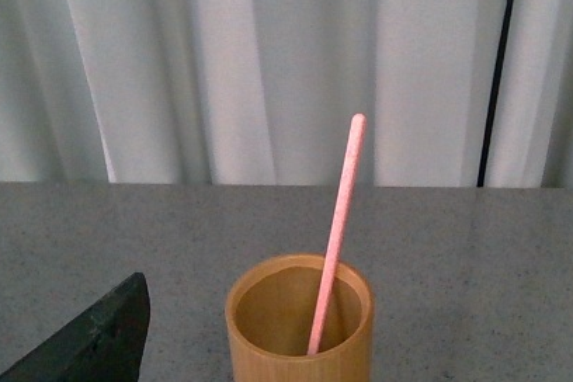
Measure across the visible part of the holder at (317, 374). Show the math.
Actual size: about 7.4 cm
Edge pixels: (233, 374), (370, 374)
Size in pixels = 370 - 233 = 137 px
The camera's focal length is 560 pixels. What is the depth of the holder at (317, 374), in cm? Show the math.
Distance = focal length * actual size / size in pixels = 560 * 7.4 / 137 = 30.2 cm
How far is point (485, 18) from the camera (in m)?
0.552
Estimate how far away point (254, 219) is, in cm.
59.6
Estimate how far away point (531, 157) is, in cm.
63.0
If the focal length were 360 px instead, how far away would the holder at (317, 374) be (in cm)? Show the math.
Distance = focal length * actual size / size in pixels = 360 * 7.4 / 137 = 19.4 cm
